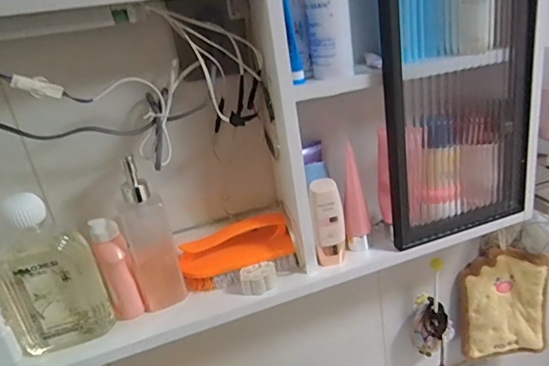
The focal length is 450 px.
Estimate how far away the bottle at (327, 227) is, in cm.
55.1
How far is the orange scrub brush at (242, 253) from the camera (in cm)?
54.5
